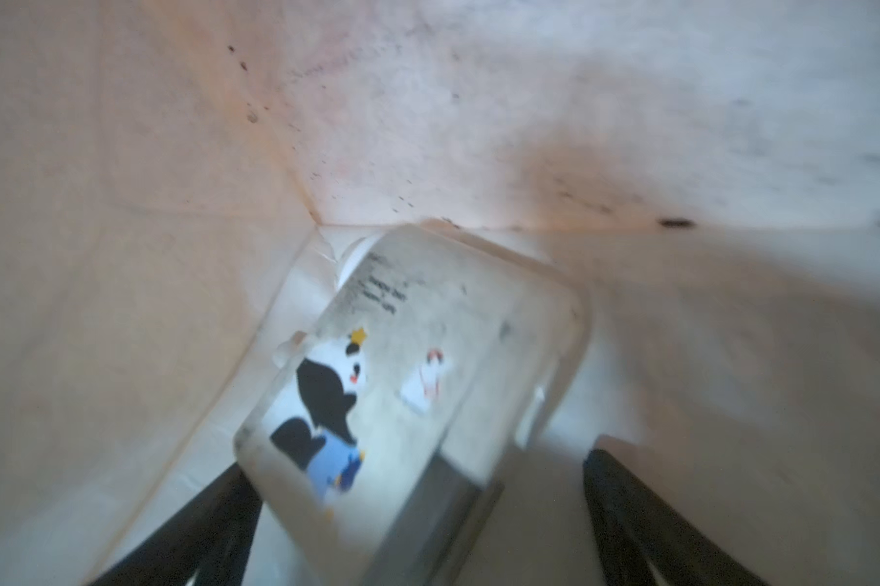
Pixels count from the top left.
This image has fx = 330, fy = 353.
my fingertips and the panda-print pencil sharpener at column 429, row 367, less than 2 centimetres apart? Nope
